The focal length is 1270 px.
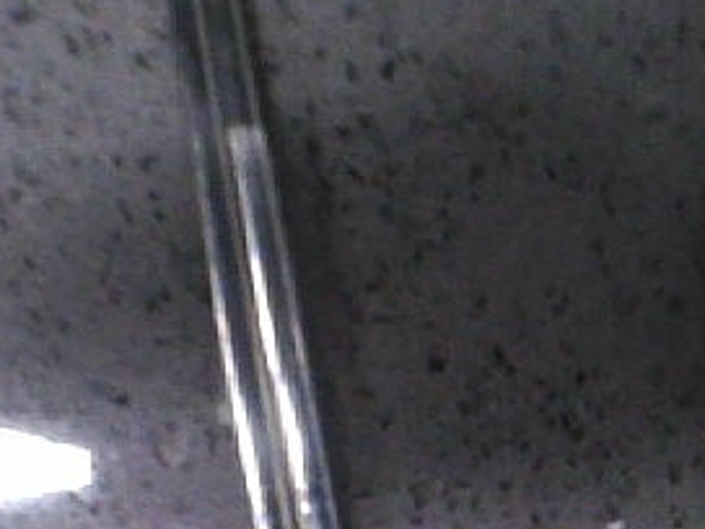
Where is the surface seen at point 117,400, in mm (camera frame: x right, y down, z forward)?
(-32, 19, 174)

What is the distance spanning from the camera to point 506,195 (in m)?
0.18

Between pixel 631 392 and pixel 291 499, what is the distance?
0.166 feet

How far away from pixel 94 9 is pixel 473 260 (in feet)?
0.20

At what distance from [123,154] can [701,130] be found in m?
0.08

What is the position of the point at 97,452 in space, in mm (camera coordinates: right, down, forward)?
(-35, 26, 175)

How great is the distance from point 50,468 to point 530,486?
6.8cm

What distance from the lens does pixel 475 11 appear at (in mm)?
172

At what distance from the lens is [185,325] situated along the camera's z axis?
17.4 cm

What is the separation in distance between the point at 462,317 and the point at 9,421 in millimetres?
64

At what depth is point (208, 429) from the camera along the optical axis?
0.576ft

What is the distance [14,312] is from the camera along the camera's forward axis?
171 millimetres

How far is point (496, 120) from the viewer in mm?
174

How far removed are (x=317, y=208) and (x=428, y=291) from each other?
1.9 centimetres

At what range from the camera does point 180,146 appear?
0.17 m

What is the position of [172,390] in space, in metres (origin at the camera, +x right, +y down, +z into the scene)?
(-0.025, 0.017, 0.175)

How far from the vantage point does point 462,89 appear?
0.17 metres

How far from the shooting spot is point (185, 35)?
0.549 ft
